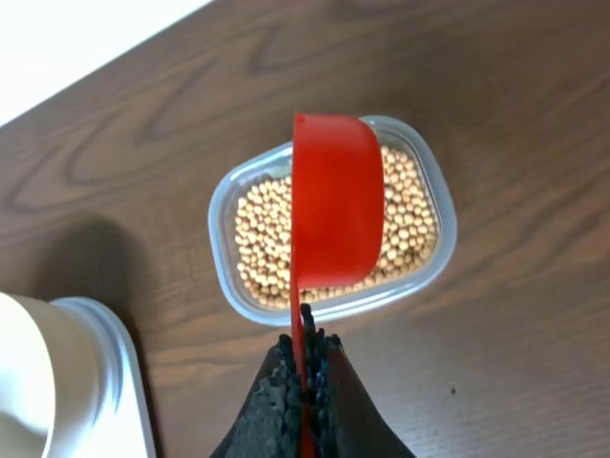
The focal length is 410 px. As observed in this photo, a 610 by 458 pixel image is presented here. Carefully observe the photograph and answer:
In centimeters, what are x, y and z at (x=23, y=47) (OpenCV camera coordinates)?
(-27.9, -17.9, 39.6)

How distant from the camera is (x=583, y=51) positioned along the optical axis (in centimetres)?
30.6

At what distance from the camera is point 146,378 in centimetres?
37.6

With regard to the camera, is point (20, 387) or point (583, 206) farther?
point (20, 387)

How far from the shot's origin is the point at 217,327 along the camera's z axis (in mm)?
361

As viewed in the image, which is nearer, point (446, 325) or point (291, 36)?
point (446, 325)

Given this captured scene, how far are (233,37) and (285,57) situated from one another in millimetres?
64

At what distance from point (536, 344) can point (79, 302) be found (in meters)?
0.387

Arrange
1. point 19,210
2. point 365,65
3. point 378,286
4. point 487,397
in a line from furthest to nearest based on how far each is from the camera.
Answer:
1. point 19,210
2. point 365,65
3. point 487,397
4. point 378,286

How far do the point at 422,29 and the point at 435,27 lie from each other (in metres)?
0.010

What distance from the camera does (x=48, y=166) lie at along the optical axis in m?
0.453

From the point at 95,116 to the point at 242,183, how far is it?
0.816 feet

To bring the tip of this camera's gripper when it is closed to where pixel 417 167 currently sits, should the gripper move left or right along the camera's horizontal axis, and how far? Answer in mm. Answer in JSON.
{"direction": "right", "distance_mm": 75}

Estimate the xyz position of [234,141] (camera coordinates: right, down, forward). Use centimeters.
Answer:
(-6.6, -8.2, 38.4)

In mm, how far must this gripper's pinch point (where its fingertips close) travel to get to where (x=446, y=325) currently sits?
239

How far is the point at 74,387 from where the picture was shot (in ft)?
0.990

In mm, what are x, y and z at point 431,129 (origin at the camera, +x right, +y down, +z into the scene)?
(101, -80, 331)

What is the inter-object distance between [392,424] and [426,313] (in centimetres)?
8.6

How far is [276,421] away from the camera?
67 millimetres

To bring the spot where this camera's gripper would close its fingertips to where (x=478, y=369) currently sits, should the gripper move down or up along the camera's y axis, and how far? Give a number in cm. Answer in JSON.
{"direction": "down", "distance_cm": 6.5}

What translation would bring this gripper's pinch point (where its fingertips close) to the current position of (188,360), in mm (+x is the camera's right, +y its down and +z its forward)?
(-101, 83, 271)

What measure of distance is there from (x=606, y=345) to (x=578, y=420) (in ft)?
0.172

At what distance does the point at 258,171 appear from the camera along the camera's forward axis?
29.6 cm

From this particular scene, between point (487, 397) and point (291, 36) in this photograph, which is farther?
point (291, 36)

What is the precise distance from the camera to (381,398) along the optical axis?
0.312m

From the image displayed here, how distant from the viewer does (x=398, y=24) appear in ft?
1.156

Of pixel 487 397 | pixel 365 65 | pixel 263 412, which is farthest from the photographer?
pixel 365 65
